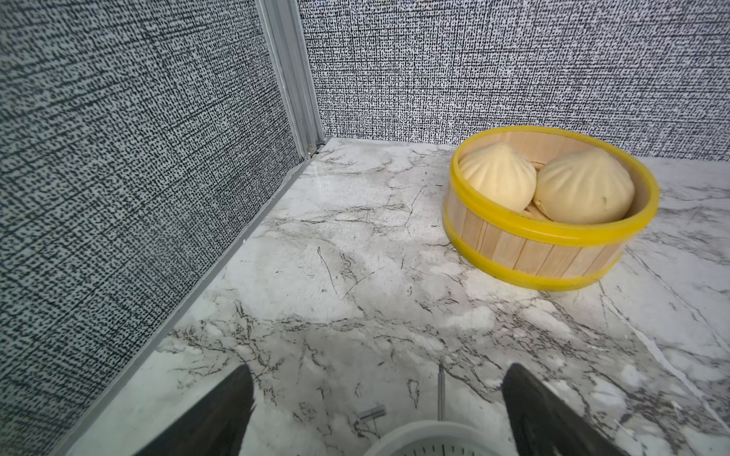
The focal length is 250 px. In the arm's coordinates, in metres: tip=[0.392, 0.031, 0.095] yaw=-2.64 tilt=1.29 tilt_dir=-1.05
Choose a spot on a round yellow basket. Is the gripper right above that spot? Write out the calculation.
Round yellow basket: pixel (541, 254)
Going straight down, the gripper lands at: (383, 440)
Offset right in the image ≈ 0.125 m
Offset up in the image ≈ 0.098 m
Image right, in the arm's axes = (cos(yaw), sin(yaw)) = (cos(-2.64), sin(-2.64)) = (-0.877, -0.481)
Image up, in the arm's axes = (-sin(yaw), cos(yaw)) = (0.481, -0.877)
Move = offset right × image right + offset up × image up = 0.125 × (-0.877, -0.481) + 0.098 × (0.481, -0.877) = (-0.062, -0.146) m
New position = tip + move = (0.392, 0.031) + (-0.062, -0.146) = (0.330, -0.115) m
Distance to move = √((-0.062)² + (-0.146)²) = 0.159 m
Lined up (within 0.02 m)? 0.159 ≥ 0.02, so no
